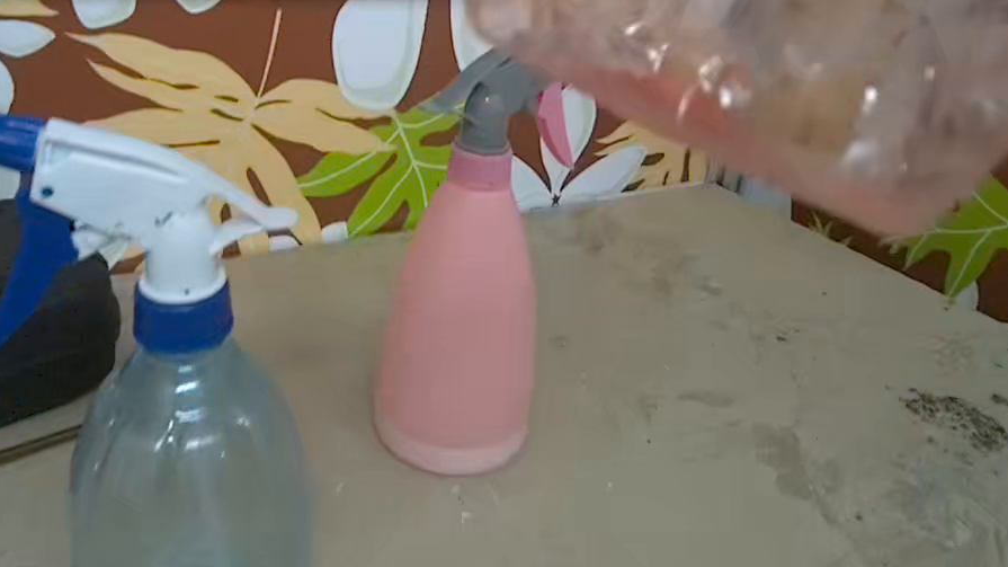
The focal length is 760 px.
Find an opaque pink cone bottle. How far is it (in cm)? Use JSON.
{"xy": [454, 342], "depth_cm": 36.0}
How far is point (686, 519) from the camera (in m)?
0.367
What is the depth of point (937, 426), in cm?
45.1
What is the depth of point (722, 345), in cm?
51.5
